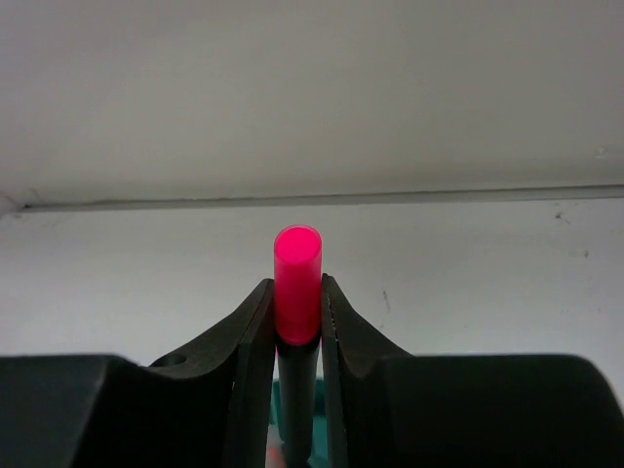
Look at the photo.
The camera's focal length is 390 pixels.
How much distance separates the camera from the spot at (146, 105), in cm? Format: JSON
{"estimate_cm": 45.7}
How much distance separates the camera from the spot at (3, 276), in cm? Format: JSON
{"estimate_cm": 64.7}
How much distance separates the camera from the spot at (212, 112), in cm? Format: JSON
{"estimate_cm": 43.7}
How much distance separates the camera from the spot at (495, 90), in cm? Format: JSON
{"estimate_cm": 32.2}
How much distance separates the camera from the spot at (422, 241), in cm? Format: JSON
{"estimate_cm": 39.6}
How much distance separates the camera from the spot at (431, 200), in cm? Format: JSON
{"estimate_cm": 42.6}
